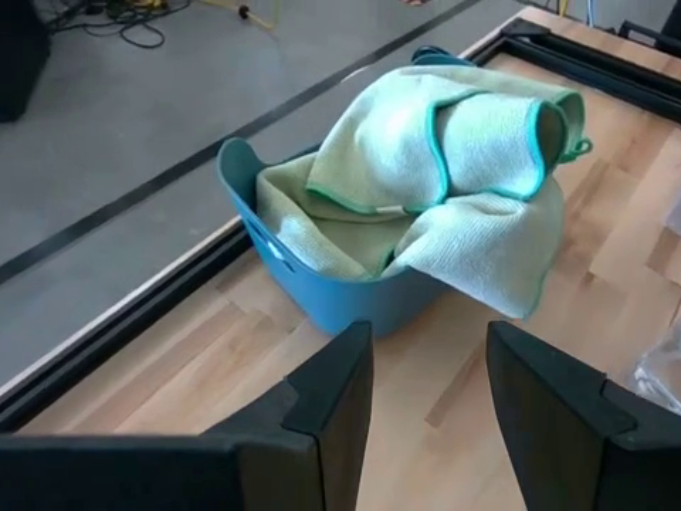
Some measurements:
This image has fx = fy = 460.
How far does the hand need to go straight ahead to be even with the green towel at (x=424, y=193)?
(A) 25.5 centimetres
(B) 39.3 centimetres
A
